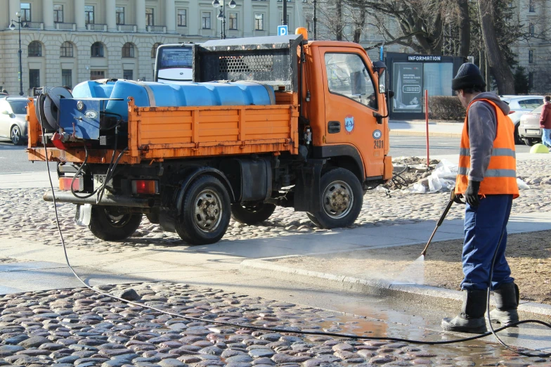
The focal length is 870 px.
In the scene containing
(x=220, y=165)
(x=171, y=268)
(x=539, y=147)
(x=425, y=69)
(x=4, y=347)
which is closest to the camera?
(x=4, y=347)

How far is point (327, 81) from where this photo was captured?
11.3 metres

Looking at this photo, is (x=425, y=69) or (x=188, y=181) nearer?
(x=188, y=181)

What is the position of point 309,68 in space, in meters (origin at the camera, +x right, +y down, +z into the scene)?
(0.44, -1.48, 11.14)

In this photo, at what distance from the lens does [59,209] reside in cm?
1359

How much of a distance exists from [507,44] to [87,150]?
58.5 m

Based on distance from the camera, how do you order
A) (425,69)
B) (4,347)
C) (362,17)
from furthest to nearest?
(362,17), (425,69), (4,347)

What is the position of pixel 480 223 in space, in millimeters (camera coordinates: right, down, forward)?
(1458, 283, 6164)

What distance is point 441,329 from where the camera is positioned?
6.44m

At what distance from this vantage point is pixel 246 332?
6195 mm

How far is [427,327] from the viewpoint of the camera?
21.4 ft

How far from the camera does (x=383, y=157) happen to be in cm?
1230

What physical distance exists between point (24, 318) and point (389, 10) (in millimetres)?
49027

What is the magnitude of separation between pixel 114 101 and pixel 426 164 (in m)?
10.2

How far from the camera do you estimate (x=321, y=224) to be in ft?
37.6

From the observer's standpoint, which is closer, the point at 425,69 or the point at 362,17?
the point at 425,69

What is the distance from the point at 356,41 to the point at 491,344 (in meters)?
57.5

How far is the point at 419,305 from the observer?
729 cm

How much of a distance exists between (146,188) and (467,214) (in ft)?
14.5

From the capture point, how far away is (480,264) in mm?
6160

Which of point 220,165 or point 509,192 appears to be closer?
point 509,192

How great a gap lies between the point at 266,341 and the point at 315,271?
2.38m

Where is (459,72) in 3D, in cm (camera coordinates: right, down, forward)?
(137, -82, 645)
